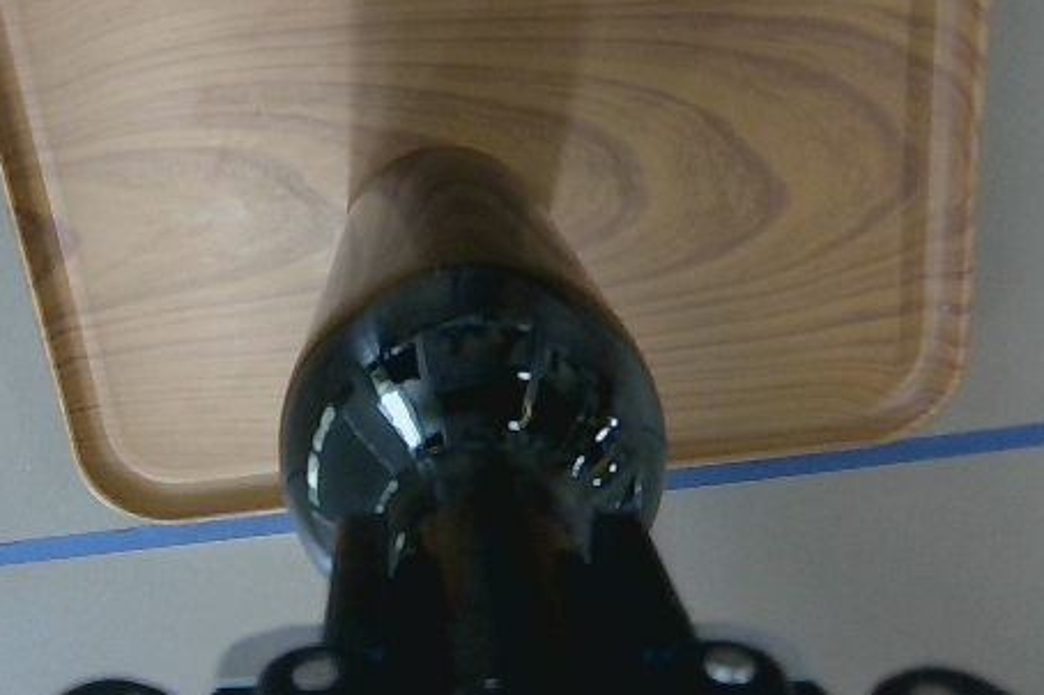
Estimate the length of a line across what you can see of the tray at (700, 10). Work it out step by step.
Real size ≈ 31.6 cm
Opposite edges: (15, 211), (981, 94)
Size in pixels = sqrt((981 - 15)^2 + (211 - 94)^2) = 973 px
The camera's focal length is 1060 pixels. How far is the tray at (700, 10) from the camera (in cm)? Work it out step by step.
Depth = focal length * real size / size in pixels = 1060 * 31.6 / 973 = 34.4 cm
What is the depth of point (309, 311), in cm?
36.6
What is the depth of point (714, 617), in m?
0.42
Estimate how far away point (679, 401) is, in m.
0.38
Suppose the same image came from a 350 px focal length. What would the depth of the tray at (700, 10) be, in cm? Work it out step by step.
Depth = focal length * real size / size in pixels = 350 * 31.6 / 973 = 11.4 cm
